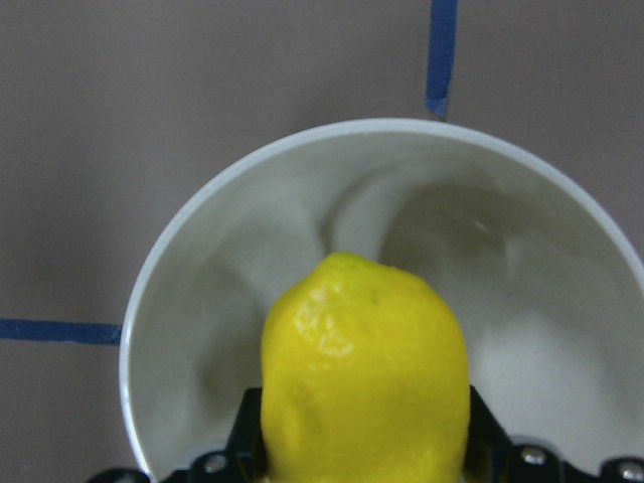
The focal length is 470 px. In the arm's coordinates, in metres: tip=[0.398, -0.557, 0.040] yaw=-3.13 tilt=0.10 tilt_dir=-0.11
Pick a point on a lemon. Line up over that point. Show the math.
Lemon: at (365, 396)
Where the gripper would land: (361, 362)
Error right in the image ≈ 0.004 m
Error up in the image ≈ 0.024 m, ignoring height (the point only appears below the landing spot because of the viewpoint)
Image right, in the arm's axes = (cos(yaw), sin(yaw)) = (cos(-3.13), sin(-3.13)) = (-1.000, -0.012)
Image up, in the arm's axes = (-sin(yaw), cos(yaw)) = (0.012, -1.000)
Move = error right × image right + error up × image up = 0.004 × (-1.000, -0.012) + 0.024 × (0.012, -1.000) = (-0.004, -0.024) m
Target = tip + move = (0.398, -0.557) + (-0.004, -0.024) = (0.394, -0.581) m
Length of the move = √((-0.004)² + (-0.024)²) = 0.024 m
Lined up before the move (within 0.02 m)? 0.024 ≥ 0.02, so no
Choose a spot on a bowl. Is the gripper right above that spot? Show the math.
Bowl: at (448, 203)
Where the gripper would land: (361, 362)
Error right in the image ≈ 0.035 m
Error up in the image ≈ 0.069 m
Image right, in the arm's axes = (cos(yaw), sin(yaw)) = (cos(-3.13), sin(-3.13)) = (-1.000, -0.012)
Image up, in the arm's axes = (-sin(yaw), cos(yaw)) = (0.012, -1.000)
Move = error right × image right + error up × image up = 0.035 × (-1.000, -0.012) + 0.069 × (0.012, -1.000) = (-0.034, -0.069) m
Target = tip + move = (0.398, -0.557) + (-0.034, -0.069) = (0.364, -0.626) m
Length of the move = √((-0.034)² + (-0.069)²) = 0.077 m
Lined up (within 0.02 m)? 0.077 ≥ 0.02, so no
